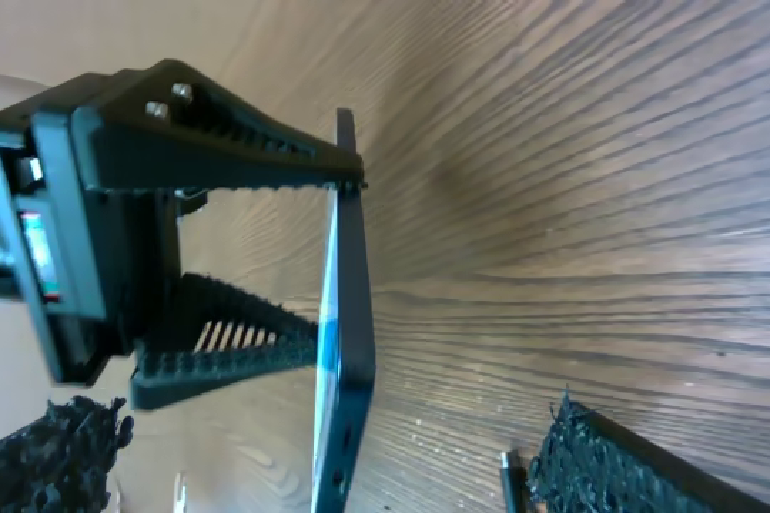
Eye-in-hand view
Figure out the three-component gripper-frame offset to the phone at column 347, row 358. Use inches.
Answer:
0.1 to the right, 0.7 up, 0.0 back
